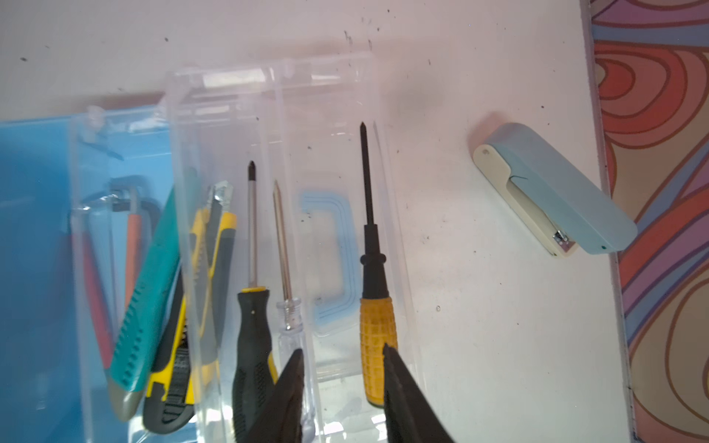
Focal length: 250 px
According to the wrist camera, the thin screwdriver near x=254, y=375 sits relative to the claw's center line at 0.043m down.
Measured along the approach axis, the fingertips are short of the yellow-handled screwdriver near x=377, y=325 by 0.038m.
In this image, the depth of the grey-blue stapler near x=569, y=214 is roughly 0.235m.
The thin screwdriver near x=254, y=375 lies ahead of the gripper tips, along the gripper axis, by 0.024m.
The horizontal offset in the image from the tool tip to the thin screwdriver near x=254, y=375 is 0.045m to the left.
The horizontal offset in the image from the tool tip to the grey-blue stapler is 0.220m to the right.
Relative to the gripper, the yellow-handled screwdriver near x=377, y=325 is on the right.
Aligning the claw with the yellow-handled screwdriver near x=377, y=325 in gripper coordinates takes 0.022m to the right and 0.024m down.
